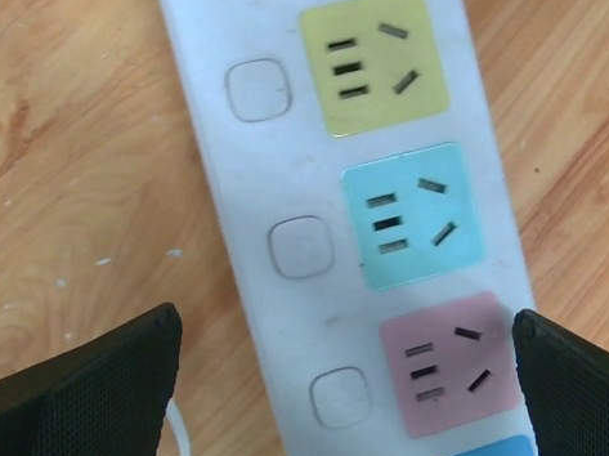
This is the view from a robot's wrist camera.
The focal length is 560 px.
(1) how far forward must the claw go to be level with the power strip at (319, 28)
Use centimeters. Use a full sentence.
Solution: Measured along the approach axis, the fingertips are short of the power strip at (319, 28) by 5.4 cm.
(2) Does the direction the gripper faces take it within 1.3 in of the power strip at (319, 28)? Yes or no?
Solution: no
